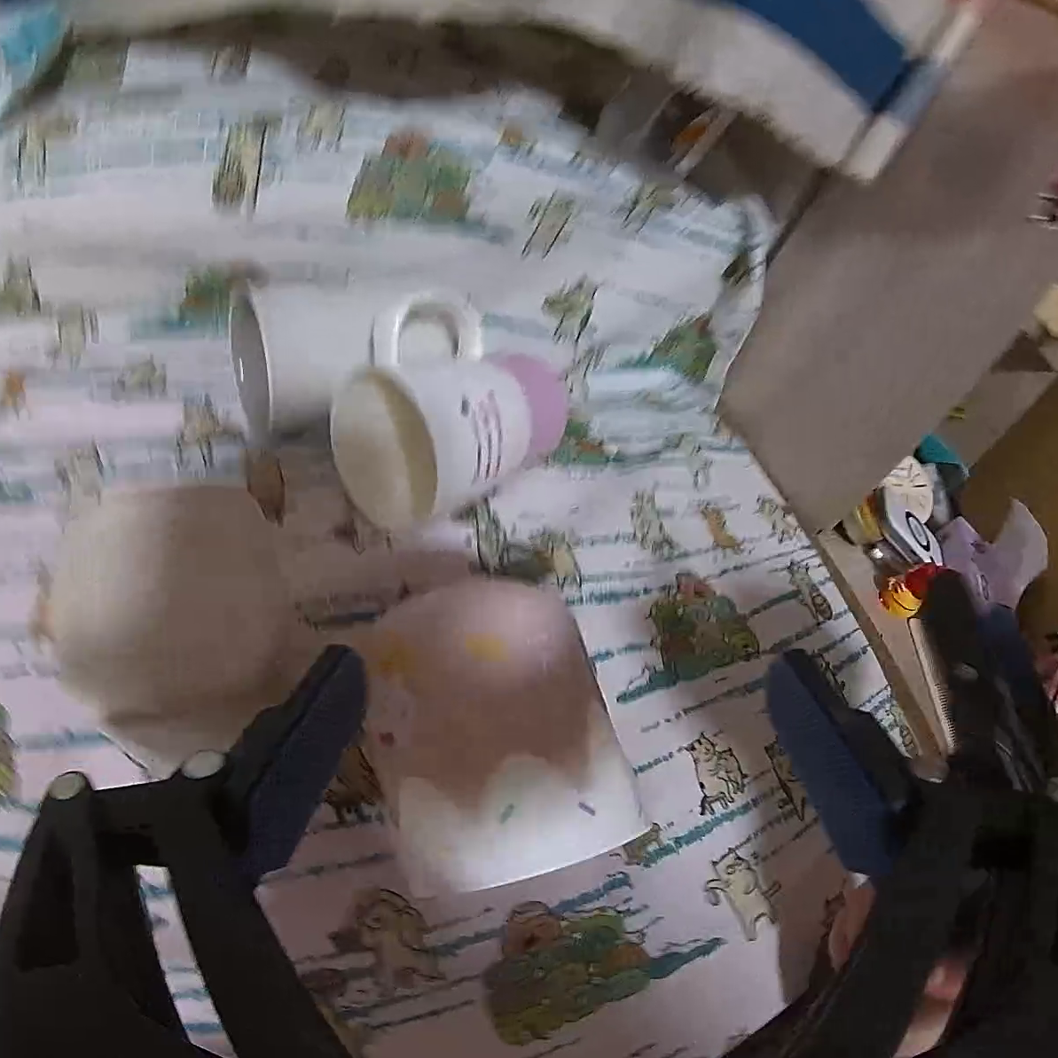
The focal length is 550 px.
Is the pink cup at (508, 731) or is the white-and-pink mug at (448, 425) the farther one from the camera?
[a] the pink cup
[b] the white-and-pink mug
[b]

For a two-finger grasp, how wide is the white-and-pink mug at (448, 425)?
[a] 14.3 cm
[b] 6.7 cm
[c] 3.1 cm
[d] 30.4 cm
[b]

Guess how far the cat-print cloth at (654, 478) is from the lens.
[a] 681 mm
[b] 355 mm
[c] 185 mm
[b]

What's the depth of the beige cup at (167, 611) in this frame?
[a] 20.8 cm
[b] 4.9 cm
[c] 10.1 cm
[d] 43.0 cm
[c]

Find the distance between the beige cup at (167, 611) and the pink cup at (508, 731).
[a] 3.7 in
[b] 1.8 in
[a]

